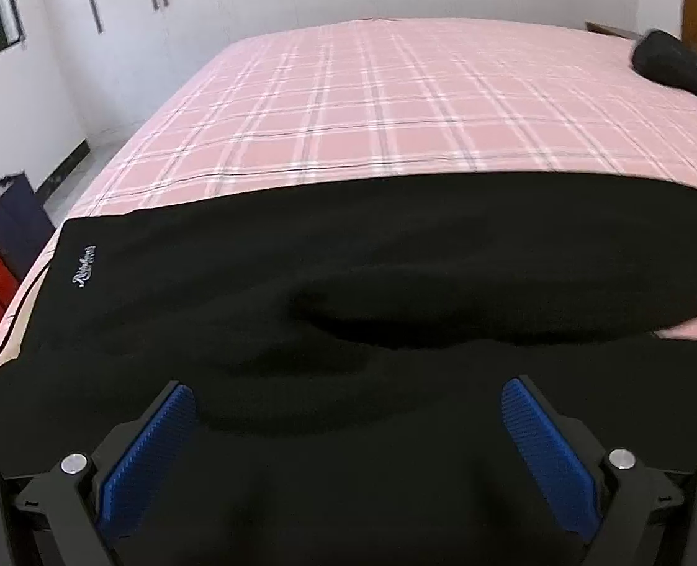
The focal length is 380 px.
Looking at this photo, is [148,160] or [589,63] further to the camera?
[589,63]

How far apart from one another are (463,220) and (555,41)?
0.94 metres

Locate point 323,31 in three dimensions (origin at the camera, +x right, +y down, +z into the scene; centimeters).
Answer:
(-7.2, -72.9, 93.0)

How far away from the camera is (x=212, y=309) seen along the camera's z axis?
0.23 metres

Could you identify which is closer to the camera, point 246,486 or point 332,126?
point 246,486

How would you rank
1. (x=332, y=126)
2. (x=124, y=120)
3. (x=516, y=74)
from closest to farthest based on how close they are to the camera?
1. (x=332, y=126)
2. (x=516, y=74)
3. (x=124, y=120)

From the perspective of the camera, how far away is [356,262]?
27.1cm

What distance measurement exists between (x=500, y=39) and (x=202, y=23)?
59.43 inches

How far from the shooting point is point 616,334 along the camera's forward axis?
200 millimetres

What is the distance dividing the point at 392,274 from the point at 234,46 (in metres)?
1.13

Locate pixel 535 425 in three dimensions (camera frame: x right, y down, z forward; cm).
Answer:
(5.0, 3.8, 8.7)

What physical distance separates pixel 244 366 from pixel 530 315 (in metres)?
0.17

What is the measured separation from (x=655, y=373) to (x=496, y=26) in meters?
1.16

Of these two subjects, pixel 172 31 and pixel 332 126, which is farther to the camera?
pixel 172 31

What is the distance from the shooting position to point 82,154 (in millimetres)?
1856

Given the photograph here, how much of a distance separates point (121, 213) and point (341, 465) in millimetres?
350

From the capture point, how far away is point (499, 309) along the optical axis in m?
0.21

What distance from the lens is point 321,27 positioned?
3.254ft

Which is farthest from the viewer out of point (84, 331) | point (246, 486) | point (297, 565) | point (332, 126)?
point (332, 126)

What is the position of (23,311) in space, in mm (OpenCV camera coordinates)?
(-318, 32, 272)

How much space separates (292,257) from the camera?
28.3 cm

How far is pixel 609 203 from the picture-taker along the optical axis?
29.1 centimetres

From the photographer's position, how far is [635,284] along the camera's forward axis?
0.22 m
